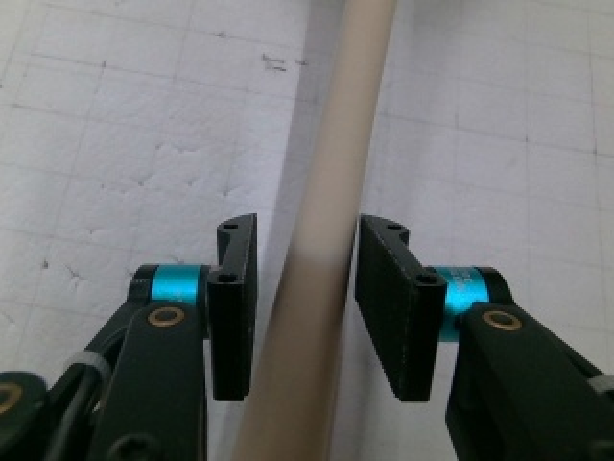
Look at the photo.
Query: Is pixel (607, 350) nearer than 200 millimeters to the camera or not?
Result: Yes.
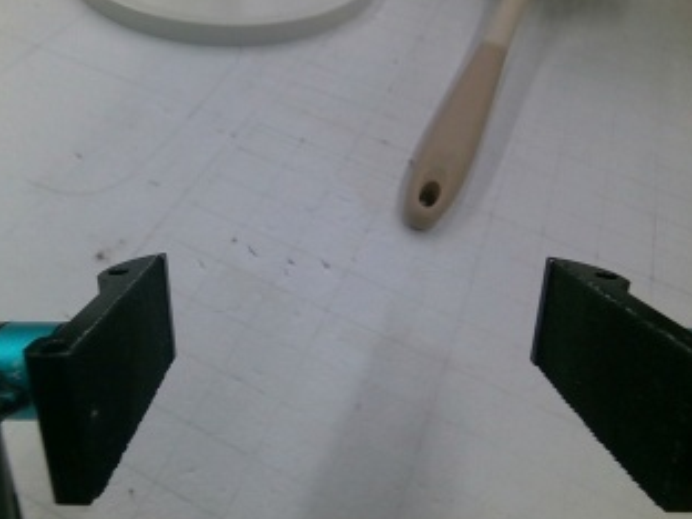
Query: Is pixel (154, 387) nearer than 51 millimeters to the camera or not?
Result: No.
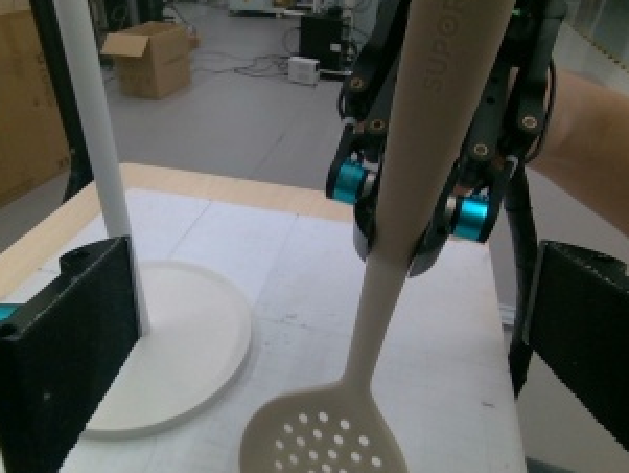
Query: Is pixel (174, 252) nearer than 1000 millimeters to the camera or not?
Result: Yes.
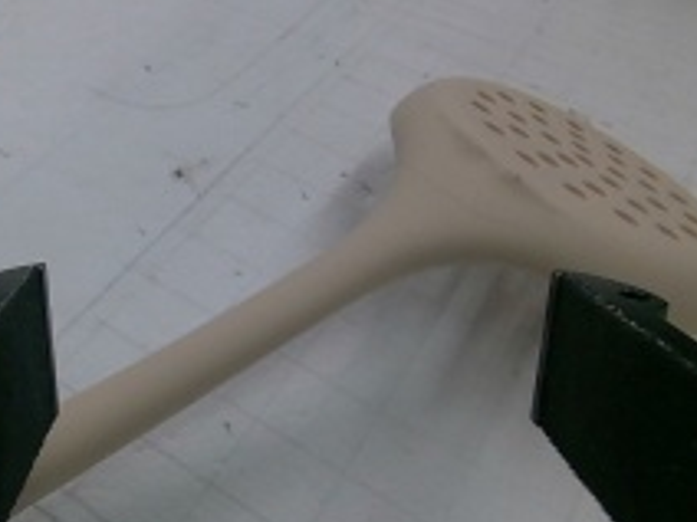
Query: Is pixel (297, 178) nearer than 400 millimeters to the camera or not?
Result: Yes.
